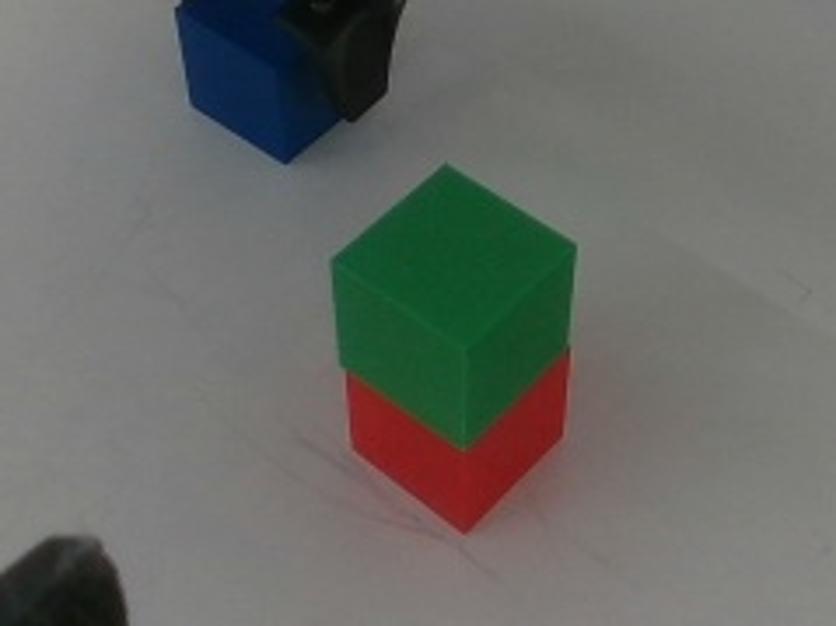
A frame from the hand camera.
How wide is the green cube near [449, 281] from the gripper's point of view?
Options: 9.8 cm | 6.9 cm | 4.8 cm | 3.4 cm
6.9 cm
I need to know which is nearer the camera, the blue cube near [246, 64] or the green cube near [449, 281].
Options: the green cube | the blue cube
the green cube
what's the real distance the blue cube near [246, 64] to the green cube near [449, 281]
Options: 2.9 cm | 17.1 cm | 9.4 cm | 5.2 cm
17.1 cm
